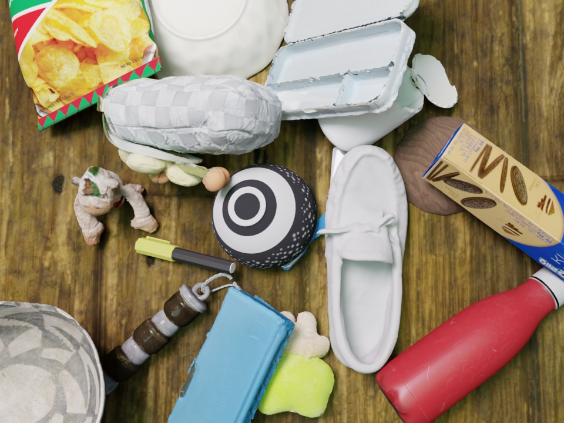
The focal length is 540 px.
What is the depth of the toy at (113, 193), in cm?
60.1
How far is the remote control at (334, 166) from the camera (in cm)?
62.8
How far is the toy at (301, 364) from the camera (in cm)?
60.2
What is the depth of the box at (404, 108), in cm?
61.6
